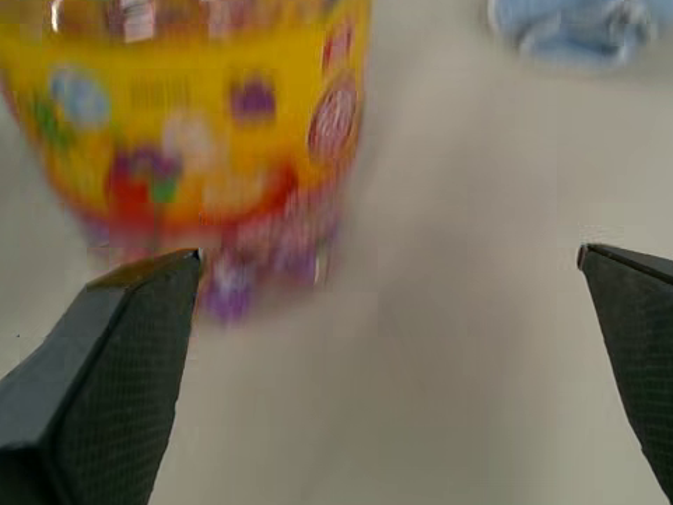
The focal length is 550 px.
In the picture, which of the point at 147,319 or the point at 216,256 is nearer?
the point at 147,319

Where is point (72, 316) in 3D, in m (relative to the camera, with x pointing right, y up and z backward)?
(-0.032, -0.008, -0.069)

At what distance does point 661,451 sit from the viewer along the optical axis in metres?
0.074

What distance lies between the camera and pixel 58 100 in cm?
16.8

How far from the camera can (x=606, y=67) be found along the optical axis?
0.440 m

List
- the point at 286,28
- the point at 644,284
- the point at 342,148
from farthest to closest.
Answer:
the point at 342,148, the point at 286,28, the point at 644,284

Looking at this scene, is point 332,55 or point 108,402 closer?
point 108,402

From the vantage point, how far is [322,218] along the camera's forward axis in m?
0.242

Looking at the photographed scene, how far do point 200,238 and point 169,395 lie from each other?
5.23 inches

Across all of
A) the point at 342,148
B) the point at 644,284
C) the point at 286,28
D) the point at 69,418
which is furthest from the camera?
the point at 342,148

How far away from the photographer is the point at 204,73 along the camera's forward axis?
16.0 cm

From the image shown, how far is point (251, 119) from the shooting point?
17.6 centimetres

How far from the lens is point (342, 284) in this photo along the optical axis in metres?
0.292

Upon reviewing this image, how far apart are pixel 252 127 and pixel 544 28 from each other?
1.240 feet

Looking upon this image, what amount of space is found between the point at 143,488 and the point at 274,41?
0.128 meters

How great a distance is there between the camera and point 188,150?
0.178 meters

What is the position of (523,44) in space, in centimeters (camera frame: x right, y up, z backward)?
(16.2, 18.1, -45.7)

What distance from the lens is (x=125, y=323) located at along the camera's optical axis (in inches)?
2.77

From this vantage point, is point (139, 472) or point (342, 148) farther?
point (342, 148)

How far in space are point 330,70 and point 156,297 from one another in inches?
4.90

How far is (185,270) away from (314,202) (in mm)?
137

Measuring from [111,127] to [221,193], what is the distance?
0.042m

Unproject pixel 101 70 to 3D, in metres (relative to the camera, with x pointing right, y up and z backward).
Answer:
(-0.068, 0.052, -0.158)
